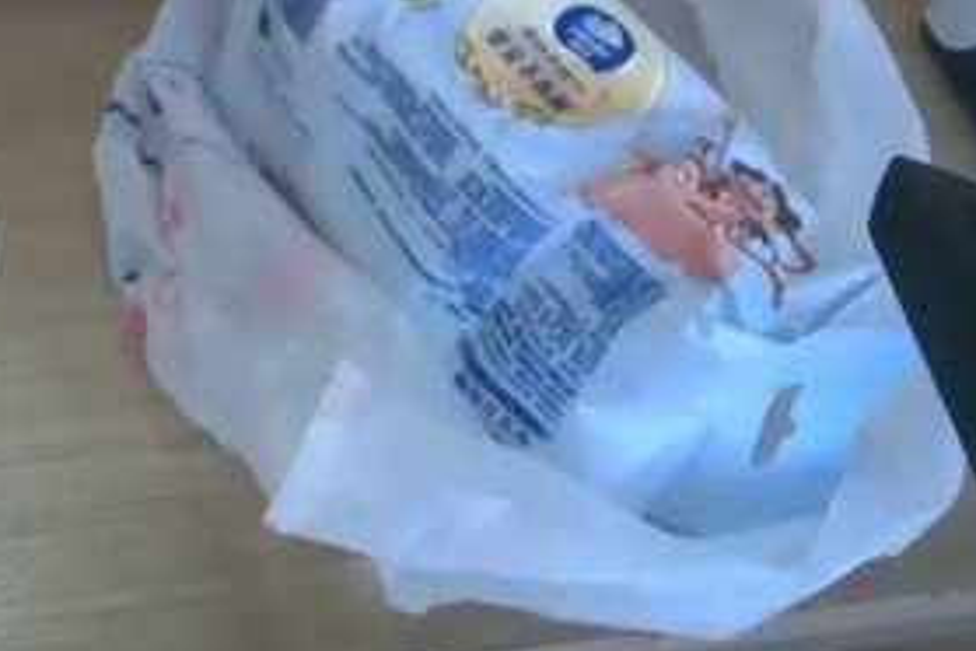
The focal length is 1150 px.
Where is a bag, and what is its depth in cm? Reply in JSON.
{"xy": [568, 397], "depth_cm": 28.4}
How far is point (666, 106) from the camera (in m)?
0.29
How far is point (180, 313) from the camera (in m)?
0.34
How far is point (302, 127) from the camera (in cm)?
32.9
